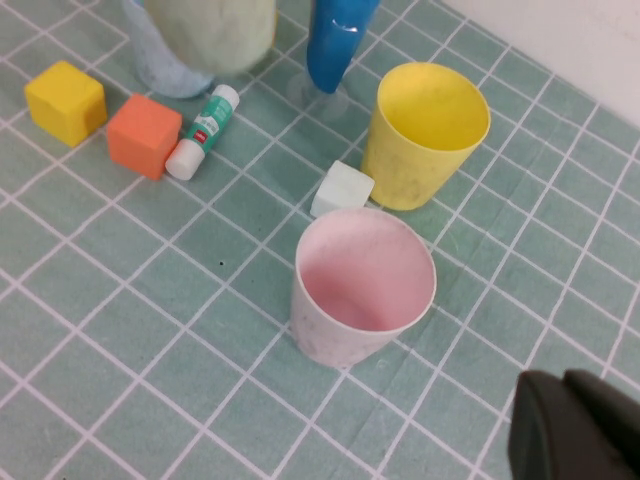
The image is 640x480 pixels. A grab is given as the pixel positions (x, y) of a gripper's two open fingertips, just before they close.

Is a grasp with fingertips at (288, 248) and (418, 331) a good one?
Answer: Yes

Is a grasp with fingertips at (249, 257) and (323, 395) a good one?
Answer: No

